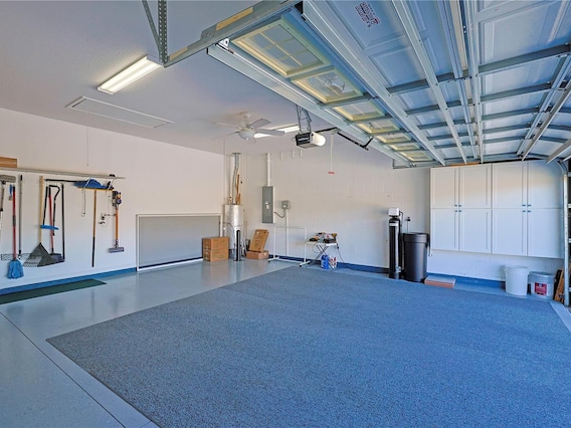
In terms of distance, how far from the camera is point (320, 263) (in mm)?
7742

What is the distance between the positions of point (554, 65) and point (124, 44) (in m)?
3.66

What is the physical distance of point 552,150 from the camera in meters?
4.69

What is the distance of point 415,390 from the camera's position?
7.96ft

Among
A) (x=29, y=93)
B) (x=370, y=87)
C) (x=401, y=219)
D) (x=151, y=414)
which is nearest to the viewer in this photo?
(x=151, y=414)

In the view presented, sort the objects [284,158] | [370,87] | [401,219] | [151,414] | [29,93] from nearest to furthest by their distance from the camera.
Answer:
[151,414] < [370,87] < [29,93] < [401,219] < [284,158]

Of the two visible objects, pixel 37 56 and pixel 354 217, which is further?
pixel 354 217

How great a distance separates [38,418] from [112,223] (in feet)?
15.7

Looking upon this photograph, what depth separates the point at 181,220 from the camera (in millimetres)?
7659

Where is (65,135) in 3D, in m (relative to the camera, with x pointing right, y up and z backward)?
(-4.11, 1.47, -5.44)

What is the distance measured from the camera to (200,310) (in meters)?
4.17

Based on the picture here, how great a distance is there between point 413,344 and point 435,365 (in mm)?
436

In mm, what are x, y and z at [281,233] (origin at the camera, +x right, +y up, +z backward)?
(-113, -557, -8478)

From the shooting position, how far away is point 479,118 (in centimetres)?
320

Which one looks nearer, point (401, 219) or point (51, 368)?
point (51, 368)

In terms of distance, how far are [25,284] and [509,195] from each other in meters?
8.54

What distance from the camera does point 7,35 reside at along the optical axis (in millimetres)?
2688

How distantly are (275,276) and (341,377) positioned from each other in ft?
12.6

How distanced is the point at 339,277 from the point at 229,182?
4.54 metres

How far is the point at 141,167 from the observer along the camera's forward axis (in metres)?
6.70

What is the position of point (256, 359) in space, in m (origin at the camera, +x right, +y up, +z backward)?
(-0.28, -1.40, -2.87)

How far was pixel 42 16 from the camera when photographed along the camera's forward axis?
244 cm

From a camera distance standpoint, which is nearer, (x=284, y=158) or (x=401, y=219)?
(x=401, y=219)
